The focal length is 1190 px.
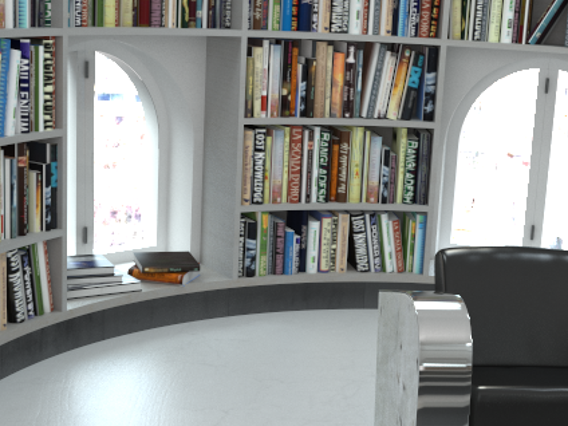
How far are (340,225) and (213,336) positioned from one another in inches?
34.1

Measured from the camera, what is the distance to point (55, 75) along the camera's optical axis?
4.60m

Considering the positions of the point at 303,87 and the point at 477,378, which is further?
the point at 303,87

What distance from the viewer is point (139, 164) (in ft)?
86.2

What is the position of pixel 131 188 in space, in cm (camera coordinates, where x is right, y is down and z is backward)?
(-330, -53, -2621)

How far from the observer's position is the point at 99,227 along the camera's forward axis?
25777mm

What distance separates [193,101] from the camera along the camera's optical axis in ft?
18.0

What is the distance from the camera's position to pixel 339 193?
552cm

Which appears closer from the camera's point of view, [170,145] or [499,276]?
[499,276]

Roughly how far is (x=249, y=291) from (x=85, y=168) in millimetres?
4363

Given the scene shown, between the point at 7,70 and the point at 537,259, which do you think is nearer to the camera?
the point at 537,259

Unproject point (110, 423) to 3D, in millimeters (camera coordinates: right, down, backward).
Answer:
(-593, 724, -4082)

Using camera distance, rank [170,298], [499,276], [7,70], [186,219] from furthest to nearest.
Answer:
[186,219] → [170,298] → [7,70] → [499,276]

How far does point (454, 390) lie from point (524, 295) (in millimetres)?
624

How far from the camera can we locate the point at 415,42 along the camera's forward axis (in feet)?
17.7

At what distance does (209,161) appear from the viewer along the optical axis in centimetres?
551

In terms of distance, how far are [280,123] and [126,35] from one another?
2.52 feet

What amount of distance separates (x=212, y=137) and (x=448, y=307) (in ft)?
7.78

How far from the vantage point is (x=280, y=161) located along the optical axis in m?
5.39

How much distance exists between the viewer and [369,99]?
5461 mm

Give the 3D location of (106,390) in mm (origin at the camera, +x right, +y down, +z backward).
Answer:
(-653, 655, -4400)

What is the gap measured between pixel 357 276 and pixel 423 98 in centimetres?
89

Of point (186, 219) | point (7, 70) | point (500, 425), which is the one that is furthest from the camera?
point (186, 219)
